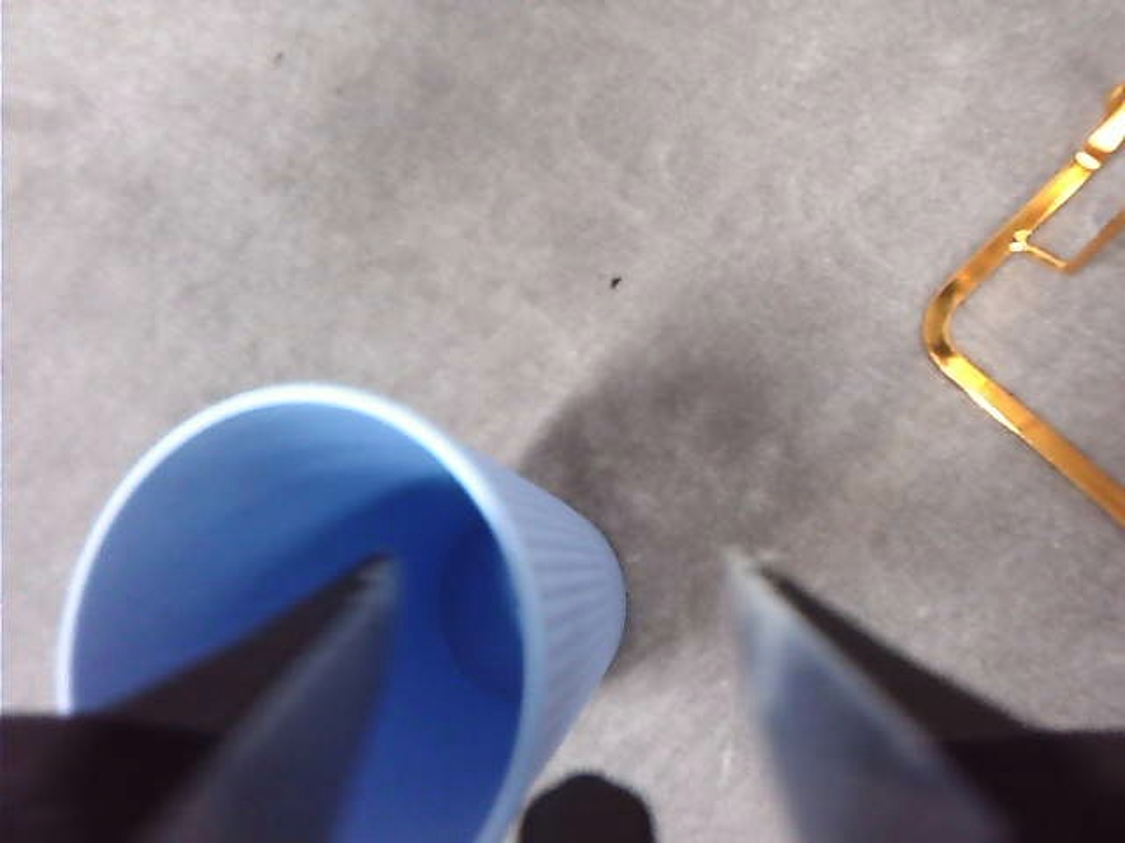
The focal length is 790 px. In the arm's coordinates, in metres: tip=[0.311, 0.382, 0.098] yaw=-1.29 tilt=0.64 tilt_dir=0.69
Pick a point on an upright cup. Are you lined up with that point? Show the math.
Upright cup: pixel (452, 598)
Spot straight below the gripper: (575, 571)
Offset right in the image ≈ -0.058 m
Offset up in the image ≈ -0.007 m
Image right, in the arm's axes = (cos(yaw), sin(yaw)) = (cos(-1.29), sin(-1.29)) = (0.277, -0.961)
Image up, in the arm's axes = (-sin(yaw), cos(yaw)) = (0.961, 0.277)
Move = offset right × image right + offset up × image up = -0.058 × (0.277, -0.961) + (-0.007) × (0.961, 0.277) = (-0.023, 0.054) m
New position = tip + move = (0.311, 0.382) + (-0.023, 0.054) = (0.288, 0.436) m
Distance to move = √((-0.023)² + 0.054²) = 0.059 m
Lined up (within 0.02 m)? 0.059 ≥ 0.02, so no
